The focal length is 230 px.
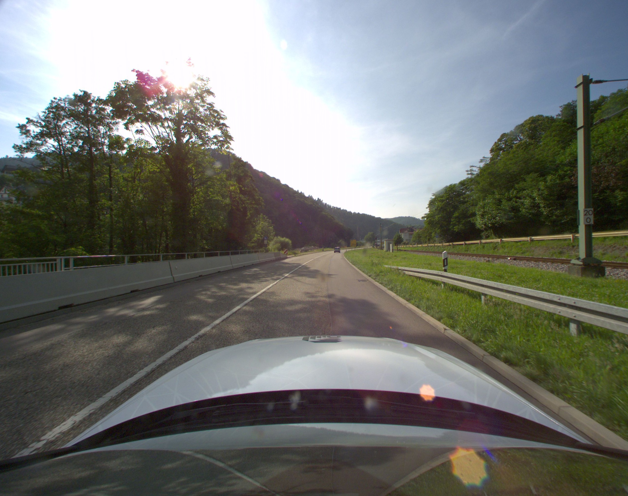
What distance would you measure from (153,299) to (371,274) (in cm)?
926

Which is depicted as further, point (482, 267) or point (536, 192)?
point (536, 192)

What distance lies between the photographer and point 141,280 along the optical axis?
8.15m

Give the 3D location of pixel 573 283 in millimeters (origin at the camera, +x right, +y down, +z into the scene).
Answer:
(8128, 1161, 7496)

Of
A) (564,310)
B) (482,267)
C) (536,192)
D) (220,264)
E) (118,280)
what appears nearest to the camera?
(564,310)

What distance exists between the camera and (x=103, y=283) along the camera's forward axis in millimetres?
6787

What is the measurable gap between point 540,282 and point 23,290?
548 inches

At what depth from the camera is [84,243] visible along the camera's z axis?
47.3ft

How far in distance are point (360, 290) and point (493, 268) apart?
24.4ft

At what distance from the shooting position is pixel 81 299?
19.9 feet

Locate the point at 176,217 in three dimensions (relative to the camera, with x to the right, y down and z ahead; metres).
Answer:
(-12.20, -2.44, 20.18)

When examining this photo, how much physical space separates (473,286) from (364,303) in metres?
2.70

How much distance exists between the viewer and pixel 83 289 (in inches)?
245

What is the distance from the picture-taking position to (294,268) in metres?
17.5

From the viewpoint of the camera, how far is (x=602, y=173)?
70.2ft

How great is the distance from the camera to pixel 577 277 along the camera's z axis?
8693mm

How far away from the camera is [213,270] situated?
1310 centimetres

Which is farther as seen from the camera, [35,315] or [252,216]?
[252,216]

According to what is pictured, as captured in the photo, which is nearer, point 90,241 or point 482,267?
point 482,267

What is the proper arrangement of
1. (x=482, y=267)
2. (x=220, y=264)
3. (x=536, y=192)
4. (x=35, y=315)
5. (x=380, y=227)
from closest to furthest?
(x=35, y=315)
(x=482, y=267)
(x=220, y=264)
(x=536, y=192)
(x=380, y=227)

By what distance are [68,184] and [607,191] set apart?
135 ft

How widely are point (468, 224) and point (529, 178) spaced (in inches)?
619

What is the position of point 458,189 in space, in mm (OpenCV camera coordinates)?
(28656, -11641, 48189)
